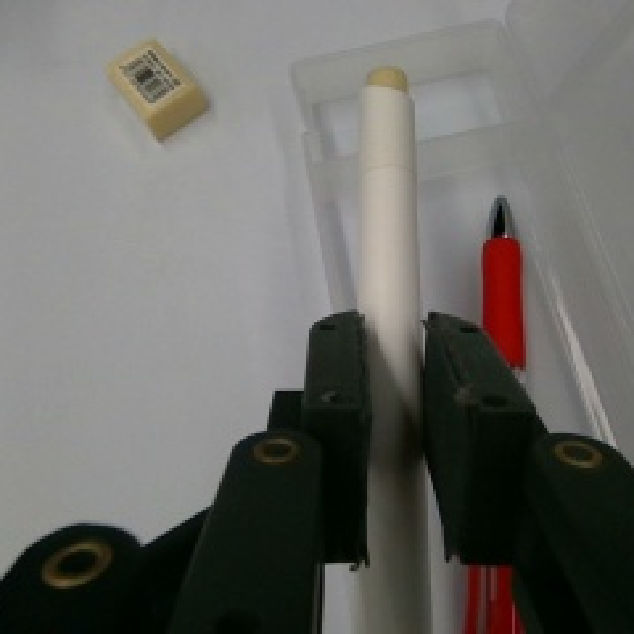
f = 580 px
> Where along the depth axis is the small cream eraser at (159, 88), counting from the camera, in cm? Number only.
19.9
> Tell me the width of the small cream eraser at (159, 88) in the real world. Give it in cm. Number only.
2.3
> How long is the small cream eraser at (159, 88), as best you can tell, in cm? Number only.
3.4
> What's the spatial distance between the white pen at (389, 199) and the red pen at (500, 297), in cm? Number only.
7.3
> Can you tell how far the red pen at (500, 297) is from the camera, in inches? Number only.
6.2
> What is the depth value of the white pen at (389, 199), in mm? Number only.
97
